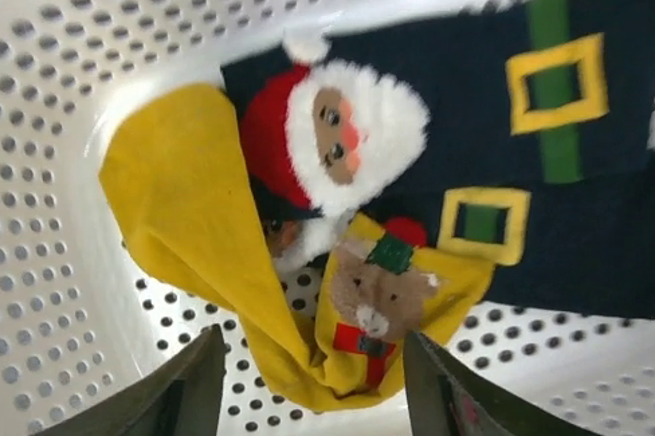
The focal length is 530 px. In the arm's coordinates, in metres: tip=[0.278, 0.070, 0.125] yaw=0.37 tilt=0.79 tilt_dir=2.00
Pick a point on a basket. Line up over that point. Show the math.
Basket: pixel (30, 57)
Spot straight below the gripper: (327, 300)
Offset right in the image ≈ -0.112 m
Offset up in the image ≈ 0.099 m
Image right, in the arm's axes = (cos(yaw), sin(yaw)) = (cos(0.37), sin(0.37)) = (0.932, 0.362)
Image up, in the arm's axes = (-sin(yaw), cos(yaw)) = (-0.362, 0.932)
Move = offset right · image right + offset up · image up = -0.112 · (0.932, 0.362) + 0.099 · (-0.362, 0.932) = (-0.140, 0.052) m
Target = tip + move = (0.278, 0.070) + (-0.140, 0.052) = (0.138, 0.122) m
Length of the move = √((-0.140)² + 0.052²) = 0.149 m
Lined up to begin with (within 0.02 m)? 0.149 ≥ 0.02, so no
